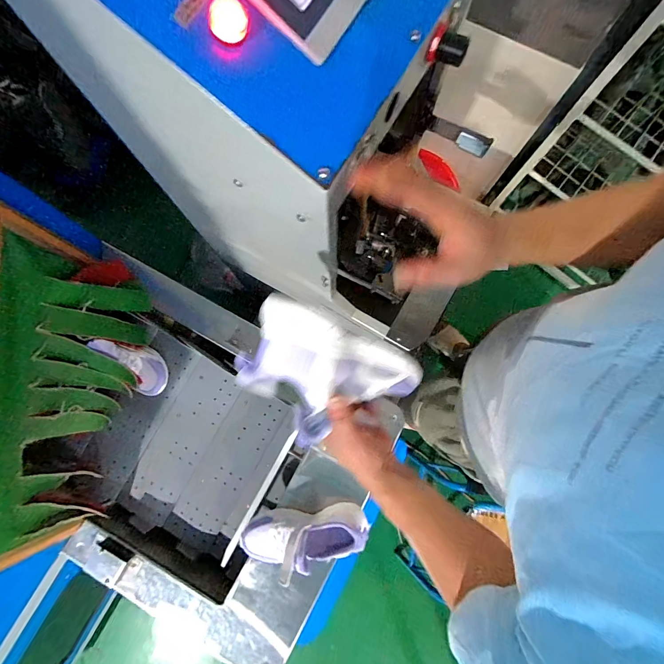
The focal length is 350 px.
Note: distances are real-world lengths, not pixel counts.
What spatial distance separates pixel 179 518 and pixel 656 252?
3.053 ft

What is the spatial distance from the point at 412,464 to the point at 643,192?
1.226m

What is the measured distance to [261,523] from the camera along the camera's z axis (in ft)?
2.242

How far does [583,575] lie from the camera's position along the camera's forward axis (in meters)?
0.180

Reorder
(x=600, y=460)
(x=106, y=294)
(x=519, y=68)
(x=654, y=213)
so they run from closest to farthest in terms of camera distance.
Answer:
(x=600, y=460) < (x=654, y=213) < (x=106, y=294) < (x=519, y=68)

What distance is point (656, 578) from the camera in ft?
0.496

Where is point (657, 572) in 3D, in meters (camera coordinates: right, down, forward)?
(0.142, 0.105, 0.152)

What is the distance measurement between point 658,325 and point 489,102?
1.122 metres

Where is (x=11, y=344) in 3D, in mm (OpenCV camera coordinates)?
(-536, 21, 581)

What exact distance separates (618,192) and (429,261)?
0.230 m

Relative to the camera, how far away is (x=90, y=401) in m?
0.733

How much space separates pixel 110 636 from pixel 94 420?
129.1cm

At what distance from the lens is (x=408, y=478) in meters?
0.432

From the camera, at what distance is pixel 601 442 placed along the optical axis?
0.204m

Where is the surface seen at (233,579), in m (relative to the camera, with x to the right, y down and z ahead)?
(-0.212, 0.531, 0.745)

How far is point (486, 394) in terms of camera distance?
44.3cm

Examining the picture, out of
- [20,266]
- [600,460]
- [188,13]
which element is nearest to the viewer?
[600,460]

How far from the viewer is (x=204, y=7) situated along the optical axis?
27.9 cm

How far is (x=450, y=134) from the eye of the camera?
0.627 meters

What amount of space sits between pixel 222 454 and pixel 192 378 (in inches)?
7.47

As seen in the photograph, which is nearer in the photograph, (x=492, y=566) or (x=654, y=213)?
(x=654, y=213)

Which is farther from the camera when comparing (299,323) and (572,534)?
(299,323)

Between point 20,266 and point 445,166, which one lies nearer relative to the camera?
point 20,266
